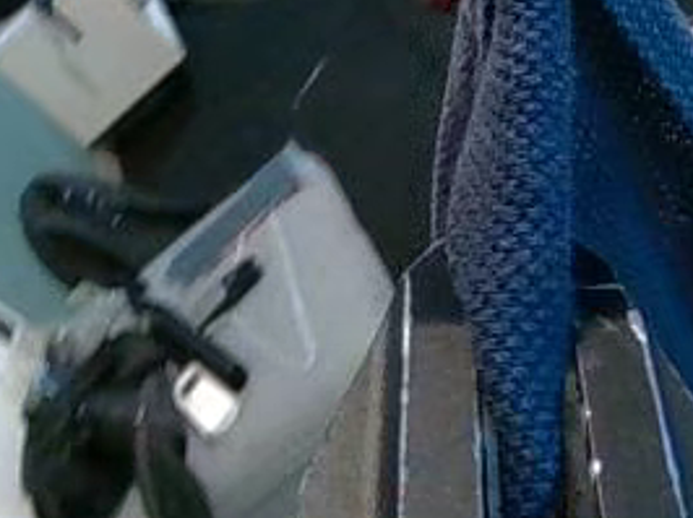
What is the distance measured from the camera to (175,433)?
126.0cm

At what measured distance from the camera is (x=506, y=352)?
0.249ft

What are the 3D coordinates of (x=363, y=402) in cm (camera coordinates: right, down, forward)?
(0.1, 1.0, 7.7)

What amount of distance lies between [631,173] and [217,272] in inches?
54.53

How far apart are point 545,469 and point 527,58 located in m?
0.030

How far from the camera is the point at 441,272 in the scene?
87 mm

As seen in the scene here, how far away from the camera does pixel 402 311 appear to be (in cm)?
8.3

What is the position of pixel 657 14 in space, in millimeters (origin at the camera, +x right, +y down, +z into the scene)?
(27, -22, 90)

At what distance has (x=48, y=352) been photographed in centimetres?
132.1

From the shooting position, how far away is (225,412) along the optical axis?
125.4 cm

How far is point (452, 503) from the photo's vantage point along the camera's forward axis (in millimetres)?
68

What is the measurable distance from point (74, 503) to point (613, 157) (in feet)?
4.013

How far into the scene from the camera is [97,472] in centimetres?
124.4

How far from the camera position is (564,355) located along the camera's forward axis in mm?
77

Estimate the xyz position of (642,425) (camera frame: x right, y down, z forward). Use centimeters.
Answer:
(2.0, 1.1, 7.2)
